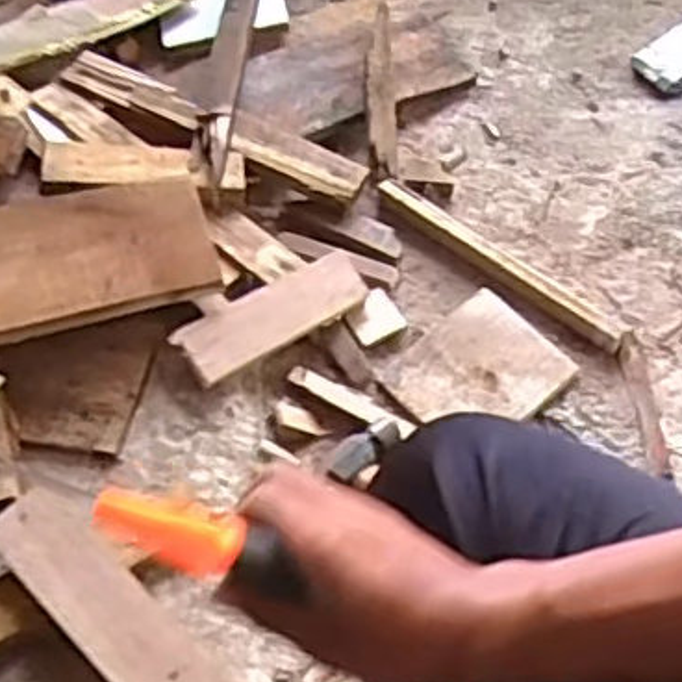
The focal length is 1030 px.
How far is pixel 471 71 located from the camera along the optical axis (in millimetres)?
1100

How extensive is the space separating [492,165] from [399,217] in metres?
0.132

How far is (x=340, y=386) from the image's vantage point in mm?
878

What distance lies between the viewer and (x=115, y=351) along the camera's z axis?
33.62 inches

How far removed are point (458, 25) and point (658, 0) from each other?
0.249m

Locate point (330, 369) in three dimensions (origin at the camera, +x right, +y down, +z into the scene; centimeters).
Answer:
(-0.7, 2.2, 88.6)

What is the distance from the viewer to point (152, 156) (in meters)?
0.941

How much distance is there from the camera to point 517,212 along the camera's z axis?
0.987 m

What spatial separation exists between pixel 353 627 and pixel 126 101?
0.654m

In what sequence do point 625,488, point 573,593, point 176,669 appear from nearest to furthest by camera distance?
point 573,593
point 625,488
point 176,669

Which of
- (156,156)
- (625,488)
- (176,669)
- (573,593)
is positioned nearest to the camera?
(573,593)

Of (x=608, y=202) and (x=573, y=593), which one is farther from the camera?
(x=608, y=202)

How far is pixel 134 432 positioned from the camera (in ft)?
2.761

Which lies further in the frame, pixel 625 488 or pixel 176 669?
pixel 176 669

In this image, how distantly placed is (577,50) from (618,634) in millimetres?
832

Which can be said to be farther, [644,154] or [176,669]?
[644,154]

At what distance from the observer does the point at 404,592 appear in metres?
0.486

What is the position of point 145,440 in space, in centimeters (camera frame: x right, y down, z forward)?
(-14.8, 7.3, 83.9)

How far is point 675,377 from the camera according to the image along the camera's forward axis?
0.882 meters

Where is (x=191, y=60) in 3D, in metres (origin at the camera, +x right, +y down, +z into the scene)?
(-0.153, -0.288, 1.050)

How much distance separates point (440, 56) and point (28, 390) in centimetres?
55.1

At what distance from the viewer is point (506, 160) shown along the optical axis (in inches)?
40.81

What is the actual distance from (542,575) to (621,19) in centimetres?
85.5
